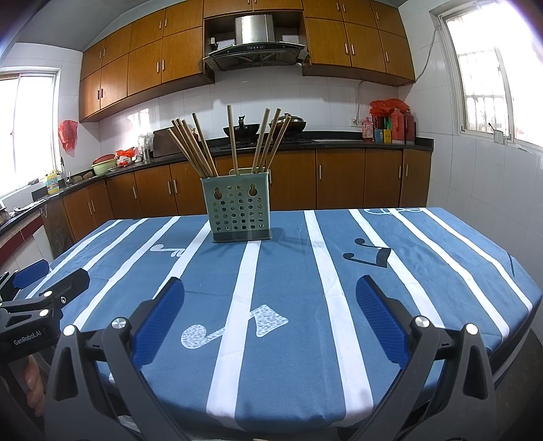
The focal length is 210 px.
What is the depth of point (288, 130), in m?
1.617
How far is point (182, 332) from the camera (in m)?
0.221
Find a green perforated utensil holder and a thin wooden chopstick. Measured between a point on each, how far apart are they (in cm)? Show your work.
Green perforated utensil holder: at (236, 201), depth ≈ 40.8 cm
Thin wooden chopstick: at (266, 147), depth ≈ 35.5 cm
Gap across the image ≈ 10.9 cm
Depth gap = 40.8 - 35.5 = 5.3 cm
Distance = √(gap across the image² + depth gap²) = √(10.9² + 5.3²) = 12.1 cm
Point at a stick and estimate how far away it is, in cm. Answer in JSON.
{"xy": [255, 161], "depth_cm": 36.8}
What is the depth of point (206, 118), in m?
1.865
